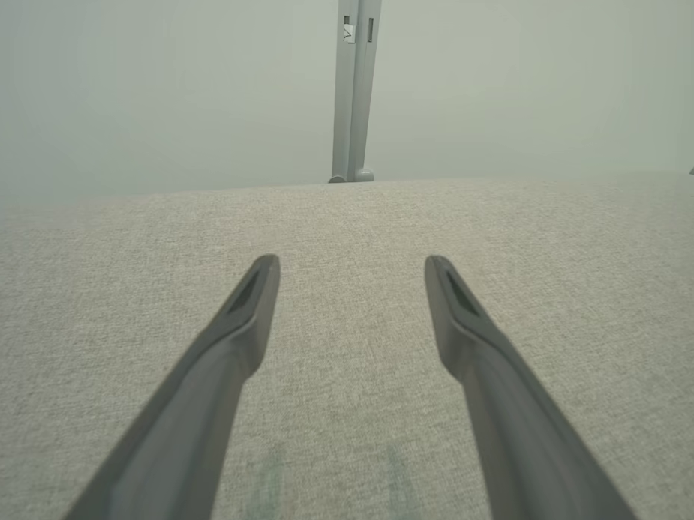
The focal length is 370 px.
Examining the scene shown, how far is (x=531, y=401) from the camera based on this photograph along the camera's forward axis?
2.73 inches

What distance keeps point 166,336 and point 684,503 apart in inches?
9.66

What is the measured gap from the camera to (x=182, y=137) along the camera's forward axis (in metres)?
0.591

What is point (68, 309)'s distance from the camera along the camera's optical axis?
0.201 metres

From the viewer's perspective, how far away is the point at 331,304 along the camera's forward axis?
217mm

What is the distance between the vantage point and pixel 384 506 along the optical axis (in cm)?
13.8

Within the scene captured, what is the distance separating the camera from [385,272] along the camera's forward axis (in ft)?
0.804

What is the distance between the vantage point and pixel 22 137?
52.6cm

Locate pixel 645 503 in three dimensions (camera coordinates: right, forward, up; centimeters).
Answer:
(12.1, 14.5, -9.9)

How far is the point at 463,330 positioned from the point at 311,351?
11.7 centimetres

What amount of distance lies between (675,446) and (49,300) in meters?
0.332

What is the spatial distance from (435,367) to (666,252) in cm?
25.3

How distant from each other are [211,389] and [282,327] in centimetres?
13.5

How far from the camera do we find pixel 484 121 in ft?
2.384

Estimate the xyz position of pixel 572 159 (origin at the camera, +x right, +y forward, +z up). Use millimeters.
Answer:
(521, 834, 233)

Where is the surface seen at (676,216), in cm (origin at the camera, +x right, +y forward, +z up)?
(33.6, 36.5, 4.5)

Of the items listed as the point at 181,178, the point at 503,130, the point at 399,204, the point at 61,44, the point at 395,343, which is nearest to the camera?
the point at 395,343

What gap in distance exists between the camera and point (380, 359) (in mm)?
189

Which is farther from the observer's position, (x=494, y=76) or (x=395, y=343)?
(x=494, y=76)

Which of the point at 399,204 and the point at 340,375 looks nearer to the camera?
the point at 340,375

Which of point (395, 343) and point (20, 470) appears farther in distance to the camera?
point (395, 343)

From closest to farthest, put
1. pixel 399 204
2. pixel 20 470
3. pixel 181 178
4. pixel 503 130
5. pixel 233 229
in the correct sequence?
pixel 20 470
pixel 233 229
pixel 399 204
pixel 181 178
pixel 503 130

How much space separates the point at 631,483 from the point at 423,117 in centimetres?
65.6
